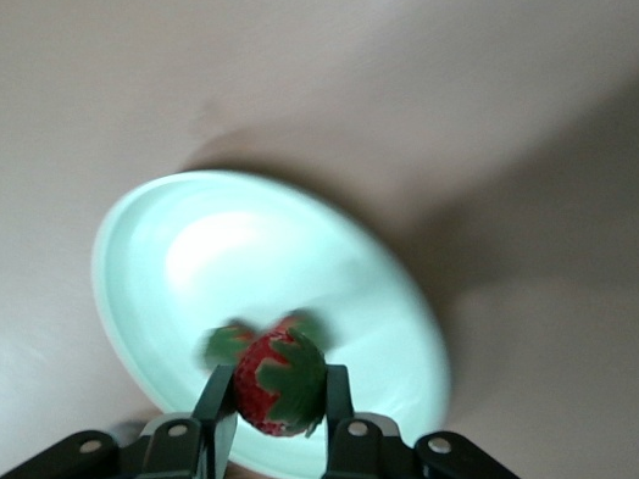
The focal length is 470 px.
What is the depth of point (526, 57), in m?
0.16
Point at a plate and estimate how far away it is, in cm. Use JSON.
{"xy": [200, 250], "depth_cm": 25.5}
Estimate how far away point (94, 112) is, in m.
0.25
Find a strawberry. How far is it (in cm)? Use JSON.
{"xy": [282, 369], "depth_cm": 14.1}
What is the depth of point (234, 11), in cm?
19.6
